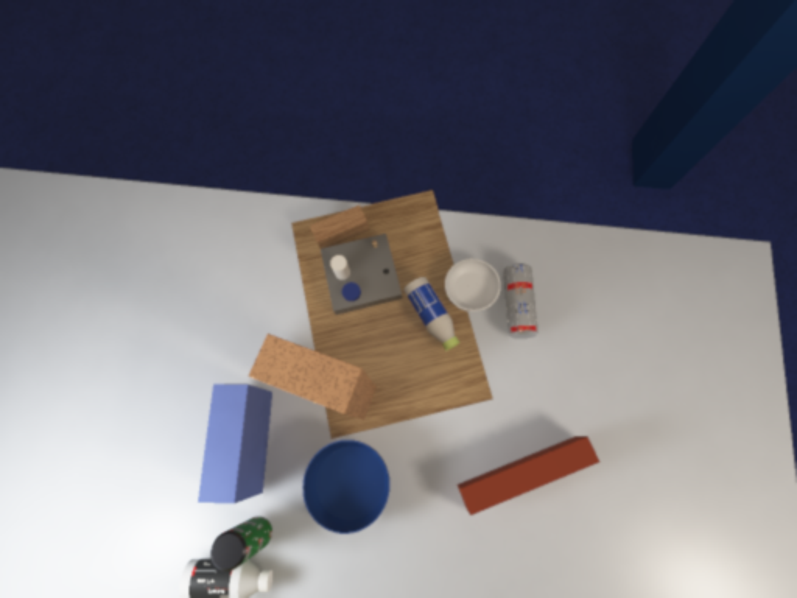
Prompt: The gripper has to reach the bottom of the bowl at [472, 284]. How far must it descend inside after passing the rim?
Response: ~2 centimetres

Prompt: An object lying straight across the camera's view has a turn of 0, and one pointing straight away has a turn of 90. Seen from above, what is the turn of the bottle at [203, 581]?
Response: ~0 deg

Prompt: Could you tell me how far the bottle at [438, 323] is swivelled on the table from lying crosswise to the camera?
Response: ~61 deg

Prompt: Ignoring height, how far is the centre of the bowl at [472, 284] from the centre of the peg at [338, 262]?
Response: ~25 centimetres

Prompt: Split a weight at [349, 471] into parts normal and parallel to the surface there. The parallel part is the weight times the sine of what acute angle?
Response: ~0 deg

